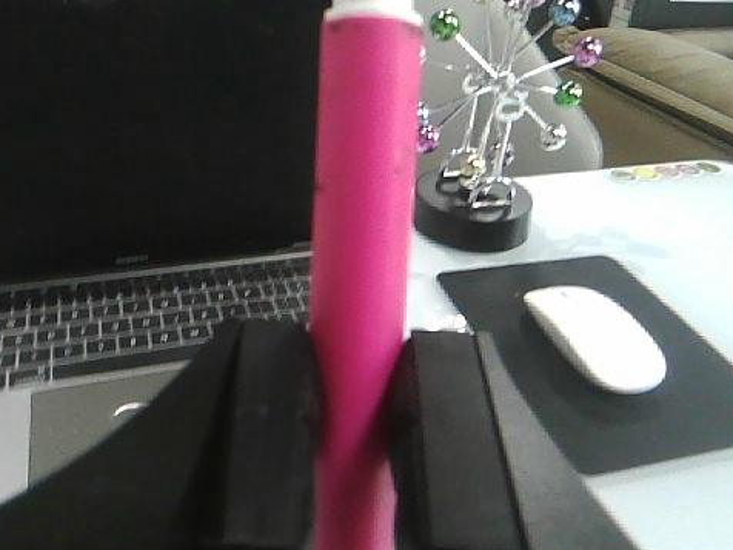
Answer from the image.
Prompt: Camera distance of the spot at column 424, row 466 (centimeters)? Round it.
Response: About 9 centimeters from the camera.

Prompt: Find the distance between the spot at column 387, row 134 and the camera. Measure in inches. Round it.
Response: 4 inches or so.

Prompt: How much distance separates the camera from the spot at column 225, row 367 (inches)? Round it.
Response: 4 inches, roughly.

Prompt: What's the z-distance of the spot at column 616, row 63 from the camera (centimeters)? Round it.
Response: The camera is 149 centimeters from the spot at column 616, row 63.

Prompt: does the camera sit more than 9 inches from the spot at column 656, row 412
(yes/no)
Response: Yes.

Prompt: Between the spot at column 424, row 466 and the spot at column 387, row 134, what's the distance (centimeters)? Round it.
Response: Roughly 4 centimeters.

